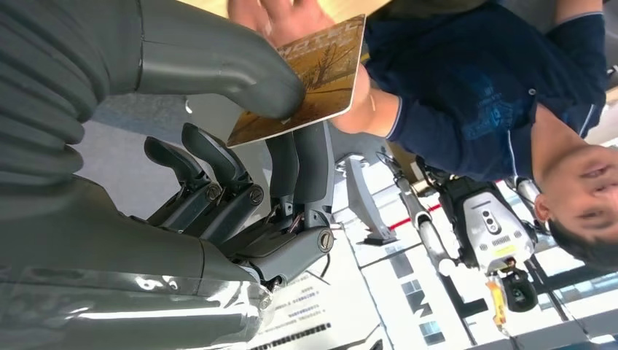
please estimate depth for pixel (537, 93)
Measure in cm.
56.6 cm.
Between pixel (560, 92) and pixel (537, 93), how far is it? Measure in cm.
3.8 cm.
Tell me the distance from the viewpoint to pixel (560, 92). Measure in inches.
22.1 in.
